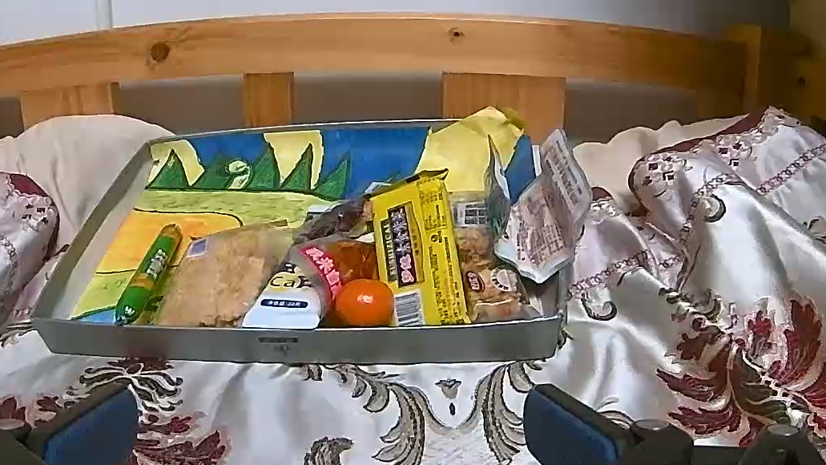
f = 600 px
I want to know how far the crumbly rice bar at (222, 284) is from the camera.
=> ~39.6 cm
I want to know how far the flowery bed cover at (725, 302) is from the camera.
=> ~29.0 cm
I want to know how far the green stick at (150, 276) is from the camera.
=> ~40.3 cm
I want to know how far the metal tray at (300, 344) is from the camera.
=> ~34.7 cm
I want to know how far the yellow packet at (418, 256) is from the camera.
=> ~35.6 cm
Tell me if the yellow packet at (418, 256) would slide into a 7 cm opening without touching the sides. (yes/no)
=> Yes
